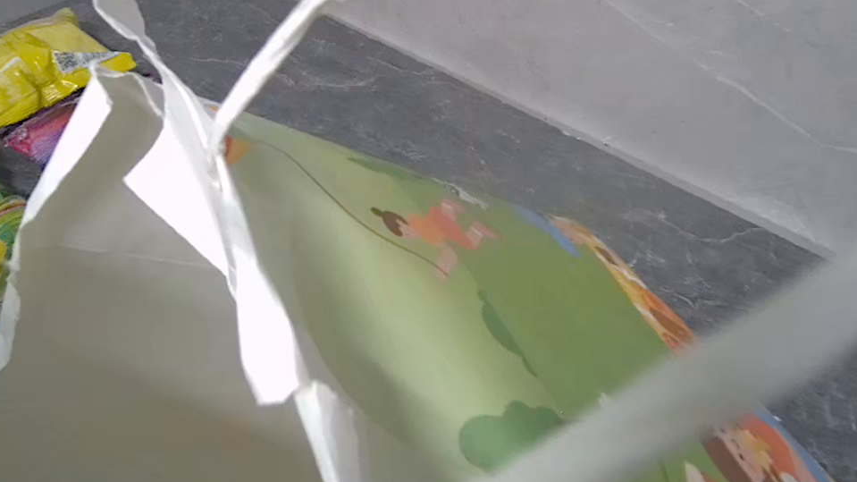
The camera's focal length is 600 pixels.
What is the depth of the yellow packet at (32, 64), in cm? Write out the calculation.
True size ≈ 7.0 cm
Edges: (17, 26), (48, 105)
Size in the image = √((48 − 17)² + (105 − 26)²) = 85 px
Depth = focal length × true size ÷ size in the image = 600 × 7.0 ÷ 85 = 49.4 cm
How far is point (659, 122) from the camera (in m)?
0.508
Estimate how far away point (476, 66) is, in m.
0.593
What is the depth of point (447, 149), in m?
0.507
